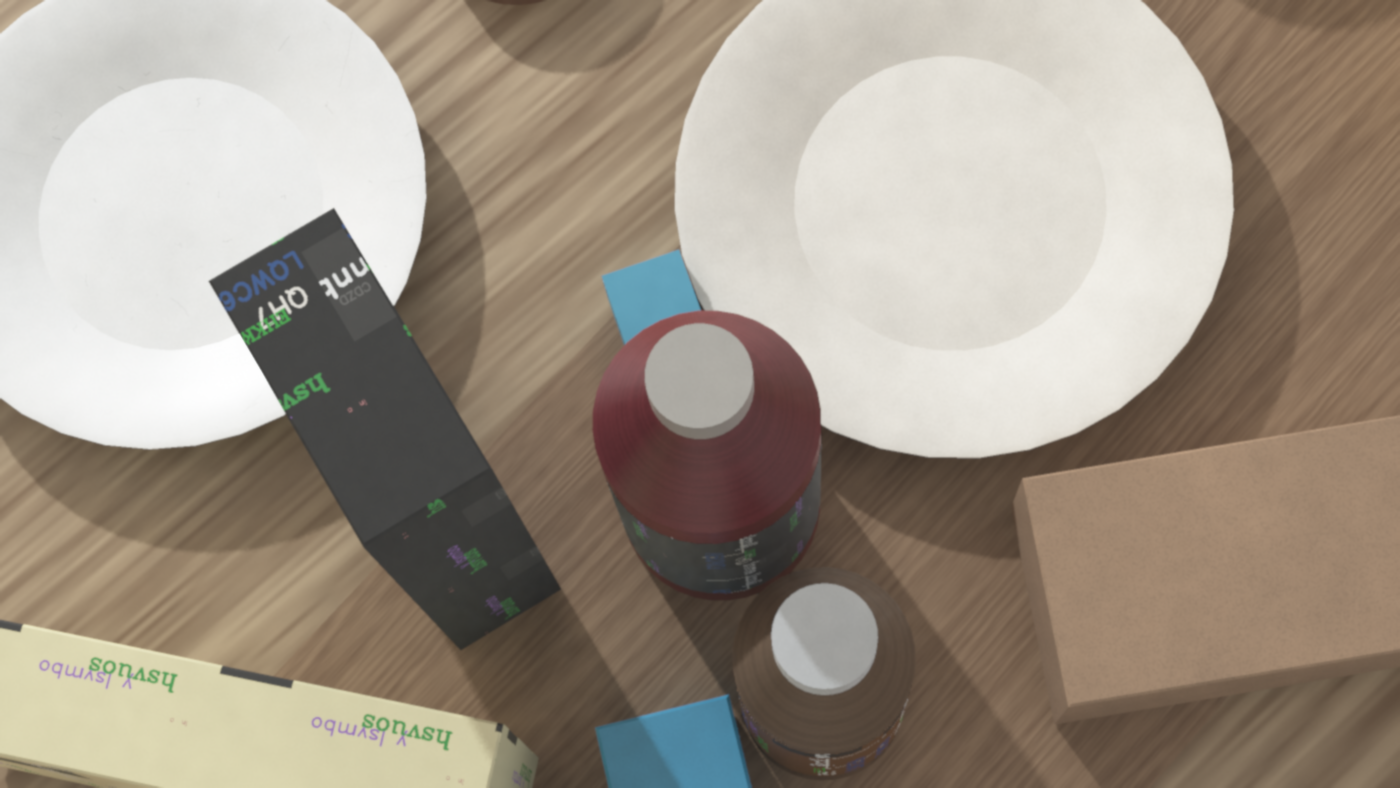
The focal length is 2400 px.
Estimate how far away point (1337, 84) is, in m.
0.855
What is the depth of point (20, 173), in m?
0.863
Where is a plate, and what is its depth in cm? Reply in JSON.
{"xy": [958, 209], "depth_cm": 84.6}
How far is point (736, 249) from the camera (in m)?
0.836
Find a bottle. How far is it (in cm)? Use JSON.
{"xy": [712, 452], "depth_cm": 68.3}
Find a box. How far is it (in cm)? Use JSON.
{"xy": [384, 430], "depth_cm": 64.7}
